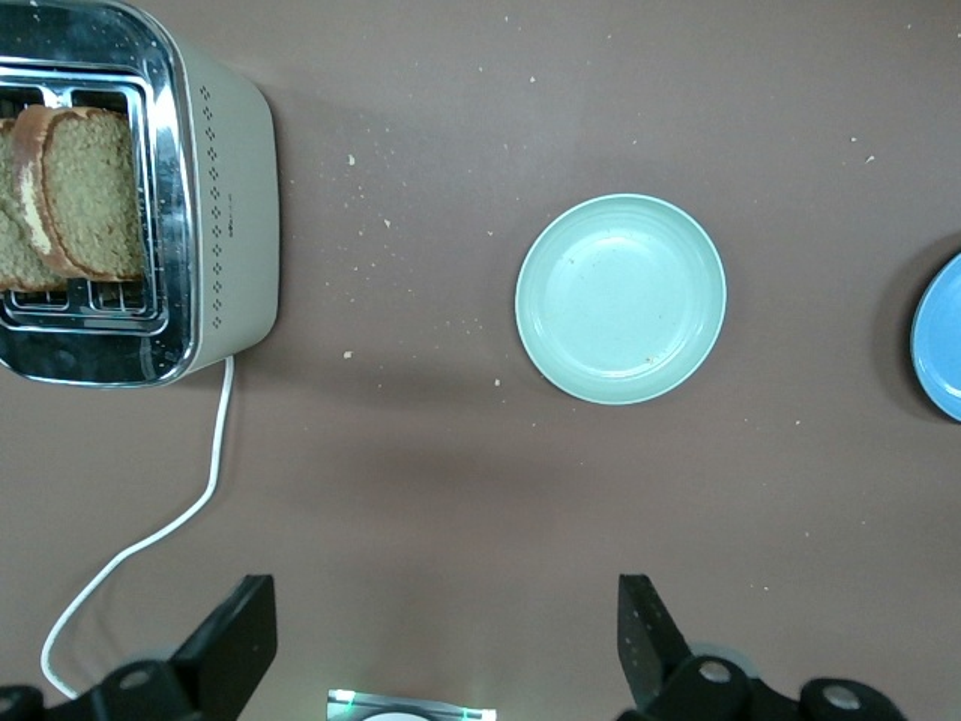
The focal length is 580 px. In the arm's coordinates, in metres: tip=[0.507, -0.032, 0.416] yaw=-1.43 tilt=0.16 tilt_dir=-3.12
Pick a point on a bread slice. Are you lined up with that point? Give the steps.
Bread slice: pixel (71, 150)
Spot straight below the gripper: (482, 326)
Gap right in the image ≈ -0.238 m
Gap up in the image ≈ 0.147 m
Image right, in the arm's axes = (cos(yaw), sin(yaw)) = (cos(-1.43), sin(-1.43)) = (0.140, -0.990)
Image up, in the arm's axes = (-sin(yaw), cos(yaw)) = (0.990, 0.140)
Move = gap right * image right + gap up * image up = -0.238 * (0.140, -0.990) + 0.147 * (0.990, 0.140) = (0.112, 0.256) m
Target = tip + move = (0.507, -0.032) + (0.112, 0.256) = (0.619, 0.224) m
Length of the move = sqrt(0.112^2 + 0.256^2) = 0.279 m
Lined up (within 0.02 m)? 0.279 >= 0.02, so no
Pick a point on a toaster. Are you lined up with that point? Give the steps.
Toaster: pixel (201, 307)
Spot straight below the gripper: (482, 326)
Gap right in the image ≈ -0.189 m
Gap up in the image ≈ 0.047 m
Image right, in the arm's axes = (cos(yaw), sin(yaw)) = (cos(-1.43), sin(-1.43)) = (0.140, -0.990)
Image up, in the arm's axes = (-sin(yaw), cos(yaw)) = (0.990, 0.140)
Move = gap right * image right + gap up * image up = -0.189 * (0.140, -0.990) + 0.047 * (0.990, 0.140) = (0.020, 0.194) m
Target = tip + move = (0.507, -0.032) + (0.020, 0.194) = (0.527, 0.162) m
Length of the move = sqrt(0.020^2 + 0.194^2) = 0.195 m
Lined up (within 0.02 m)? 0.195 >= 0.02, so no
